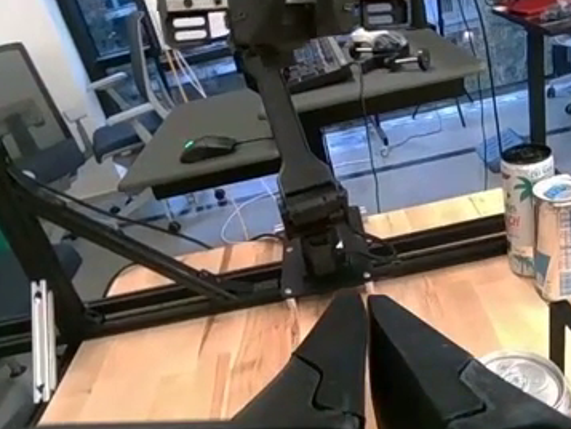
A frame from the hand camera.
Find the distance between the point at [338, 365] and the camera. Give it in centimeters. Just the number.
7.1
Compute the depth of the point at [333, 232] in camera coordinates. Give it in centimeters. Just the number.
68.8
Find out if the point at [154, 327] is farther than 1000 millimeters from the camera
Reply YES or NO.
NO
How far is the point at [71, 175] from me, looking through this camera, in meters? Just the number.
3.092
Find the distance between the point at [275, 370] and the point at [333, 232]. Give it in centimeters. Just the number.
19.5
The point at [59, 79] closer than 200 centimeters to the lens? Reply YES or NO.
NO
